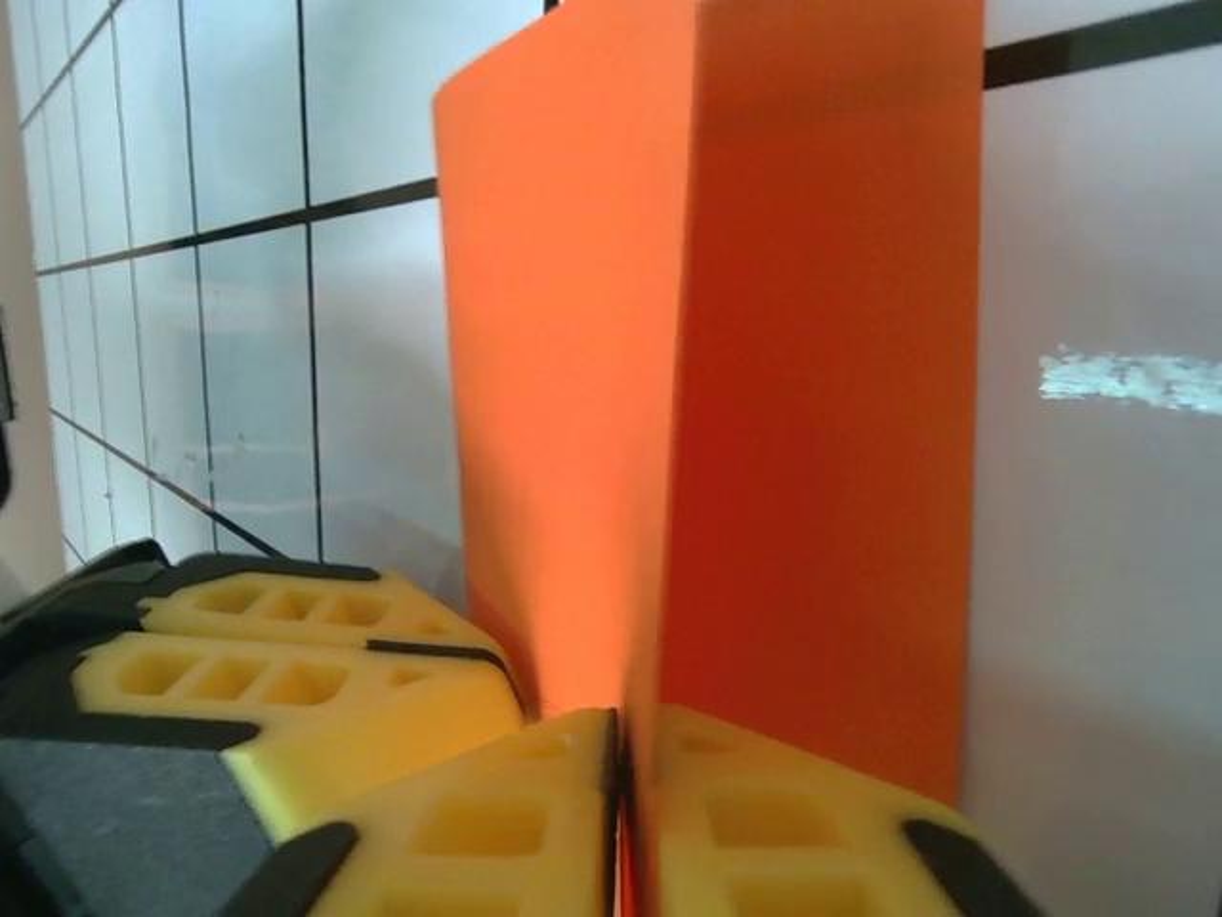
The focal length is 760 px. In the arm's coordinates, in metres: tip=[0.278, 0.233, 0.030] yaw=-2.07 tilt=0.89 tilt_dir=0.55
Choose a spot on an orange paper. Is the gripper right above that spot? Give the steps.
Orange paper: pixel (726, 383)
Spot straight below the gripper: (732, 700)
Offset right in the picture ≈ 0.007 m
Offset up in the picture ≈ 0.045 m
Picture right, in the arm's axes = (cos(yaw), sin(yaw)) = (cos(-2.07), sin(-2.07)) = (-0.479, -0.878)
Picture up, in the arm's axes = (-sin(yaw), cos(yaw)) = (0.878, -0.479)
Move = offset right × picture right + offset up × picture up = 0.007 × (-0.479, -0.878) + 0.045 × (0.878, -0.479) = (0.036, -0.028) m
Goal = tip + move = (0.278, 0.233) + (0.036, -0.028) = (0.314, 0.205) m
Length of the move = √(0.036² + (-0.028)²) = 0.046 m
Lined up (within 0.02 m)? 0.046 ≥ 0.02, so no
